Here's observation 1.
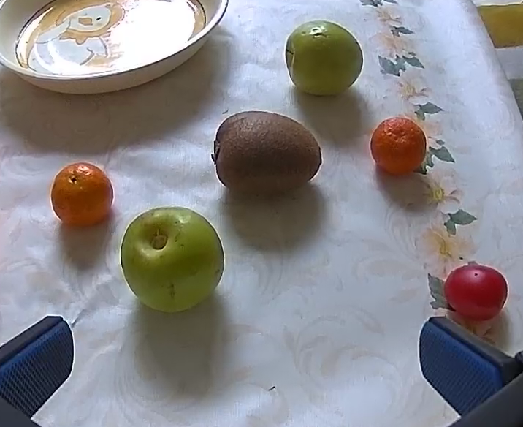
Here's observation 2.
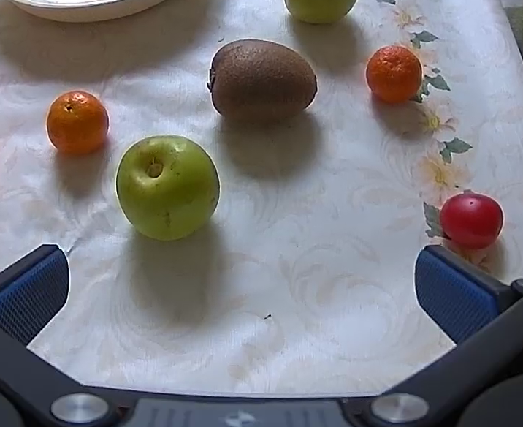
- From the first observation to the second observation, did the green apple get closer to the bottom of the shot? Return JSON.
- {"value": "no"}
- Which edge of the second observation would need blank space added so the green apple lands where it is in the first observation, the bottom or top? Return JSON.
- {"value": "top"}
